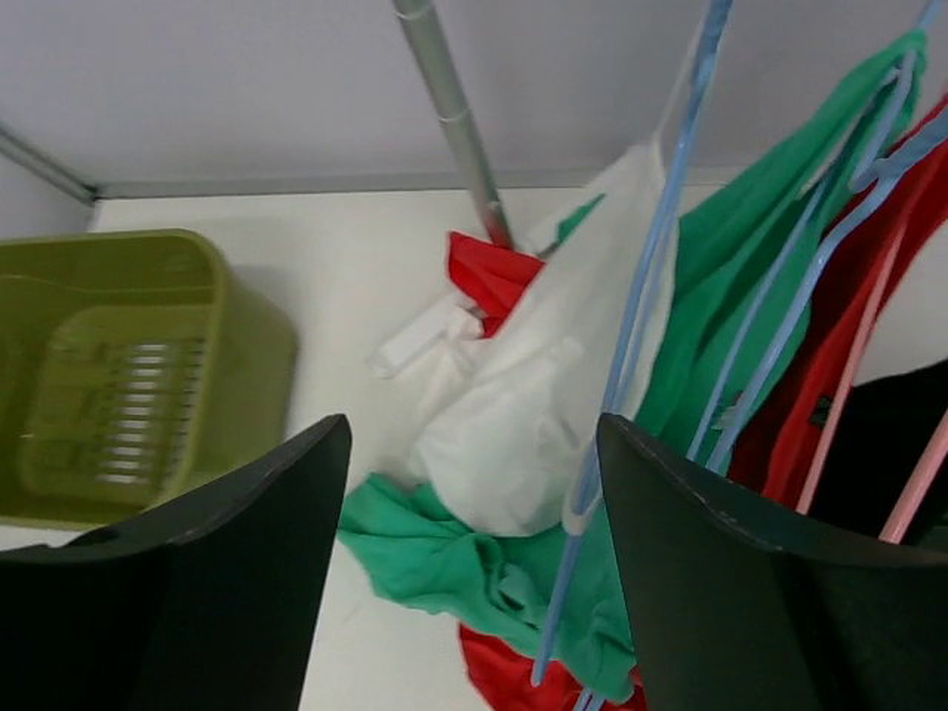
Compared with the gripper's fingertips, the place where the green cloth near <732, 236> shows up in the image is higher.
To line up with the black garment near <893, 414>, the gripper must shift right.
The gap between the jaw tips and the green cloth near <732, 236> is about 286 mm.
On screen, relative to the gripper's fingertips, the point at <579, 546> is lower.
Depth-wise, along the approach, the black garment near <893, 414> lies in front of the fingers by 117 mm.
